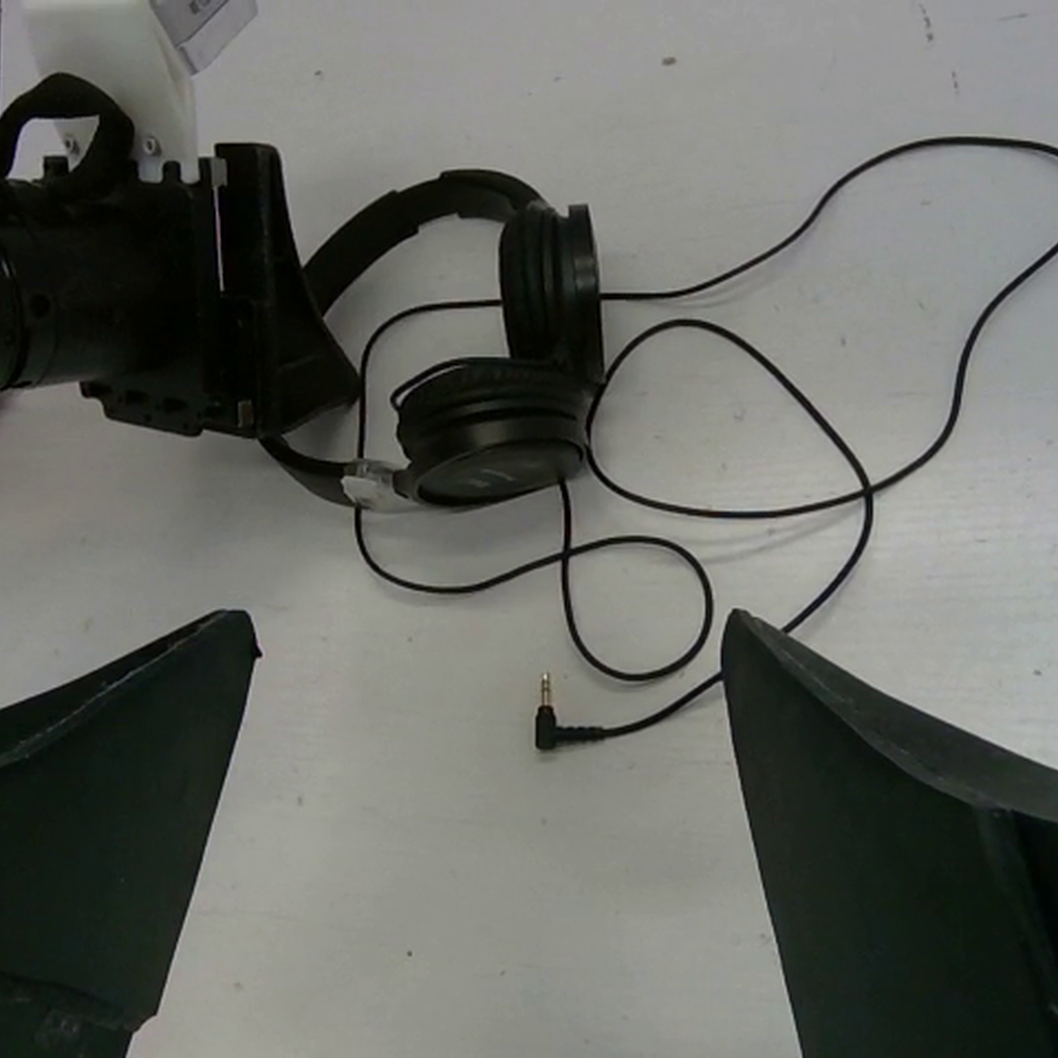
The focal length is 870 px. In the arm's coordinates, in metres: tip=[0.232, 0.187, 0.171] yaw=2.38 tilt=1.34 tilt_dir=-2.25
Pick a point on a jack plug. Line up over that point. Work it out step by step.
Jack plug: at (545, 737)
Where the gripper would land: (666, 785)
Gap right in the image: about -0.040 m
Gap up in the image: about 0.017 m
Image right, in the arm's axes = (cos(yaw), sin(yaw)) = (cos(2.38), sin(2.38)) = (-0.724, 0.690)
Image up, in the arm's axes = (-sin(yaw), cos(yaw)) = (-0.690, -0.724)
Move = gap right * image right + gap up * image up = -0.040 * (-0.724, 0.690) + 0.017 * (-0.690, -0.724) = (0.017, -0.040) m
Target = tip + move = (0.232, 0.187) + (0.017, -0.040) = (0.249, 0.147) m
Distance to move = sqrt(0.017^2 + (-0.040)^2) = 0.043 m
Lined up before the move (within 0.02 m)? 0.043 >= 0.02, so no
